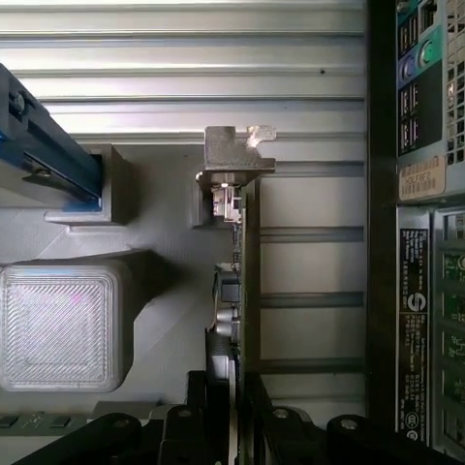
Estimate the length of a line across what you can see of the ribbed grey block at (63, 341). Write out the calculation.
Actual size ≈ 2.8 cm
Endpoints: (63, 261), (63, 391)
Size in the image = 391 − 261 = 130 px
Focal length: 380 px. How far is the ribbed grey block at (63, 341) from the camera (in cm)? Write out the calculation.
Depth = focal length × actual size / size in the image = 380 × 2.8 / 130 = 8.2 cm
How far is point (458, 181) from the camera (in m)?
0.160
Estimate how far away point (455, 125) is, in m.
0.162
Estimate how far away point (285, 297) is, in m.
0.228
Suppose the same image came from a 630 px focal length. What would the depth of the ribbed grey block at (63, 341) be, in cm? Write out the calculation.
Depth = focal length × actual size / size in the image = 630 × 2.8 / 130 = 13.6 cm
